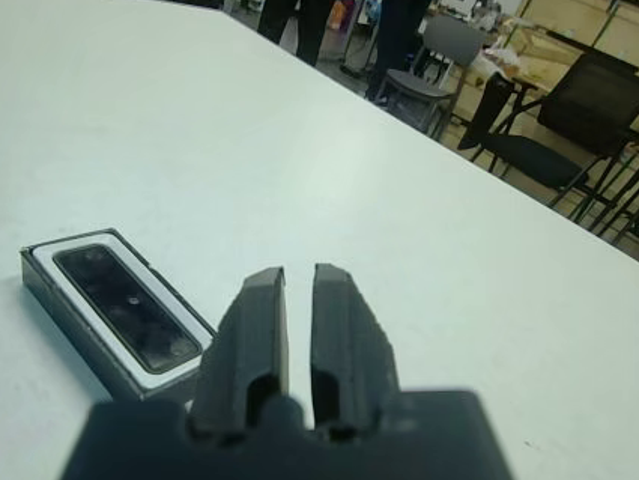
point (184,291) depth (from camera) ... 25.3 cm.
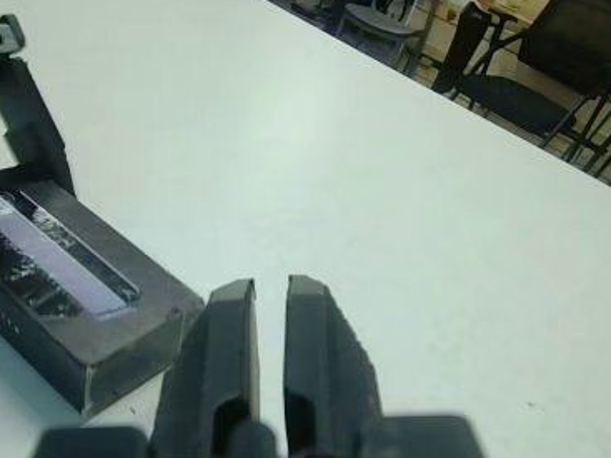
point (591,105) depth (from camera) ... 250.0 cm.
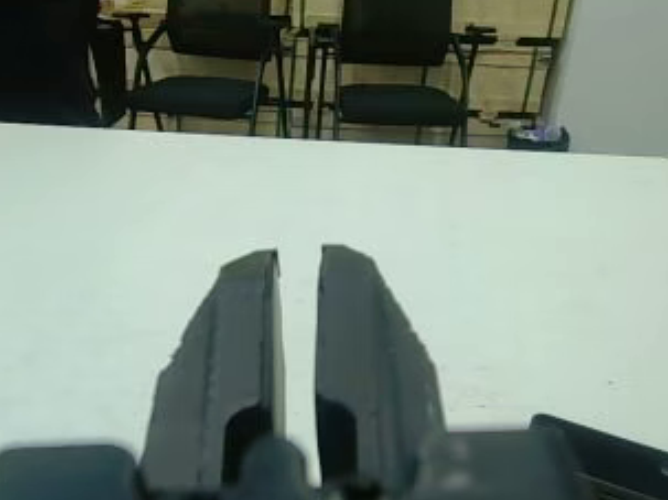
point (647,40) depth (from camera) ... 262.6 cm.
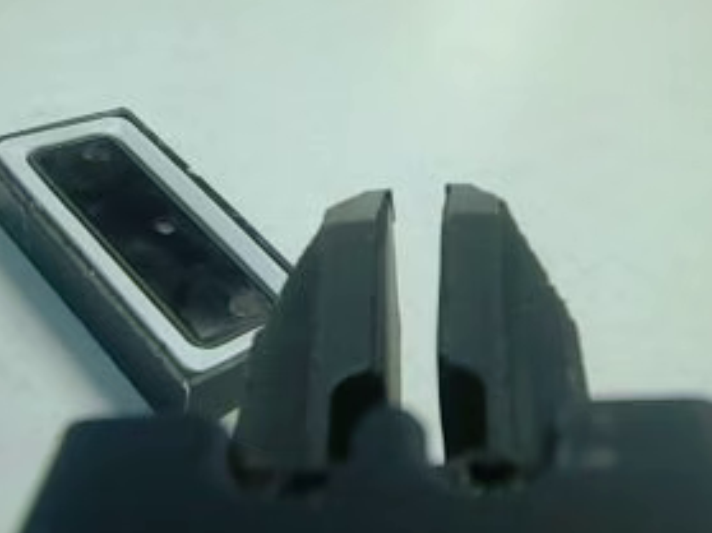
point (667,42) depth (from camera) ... 47.7 cm.
